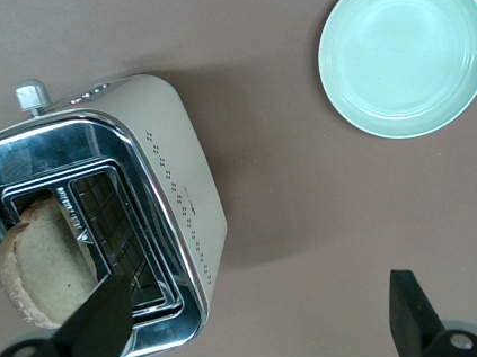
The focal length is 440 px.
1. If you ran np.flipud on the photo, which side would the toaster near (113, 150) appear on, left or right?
left
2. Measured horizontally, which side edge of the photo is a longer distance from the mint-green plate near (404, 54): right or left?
left
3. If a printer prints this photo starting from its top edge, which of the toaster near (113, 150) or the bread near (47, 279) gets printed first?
the toaster
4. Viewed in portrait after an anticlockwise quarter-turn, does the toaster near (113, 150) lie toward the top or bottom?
bottom
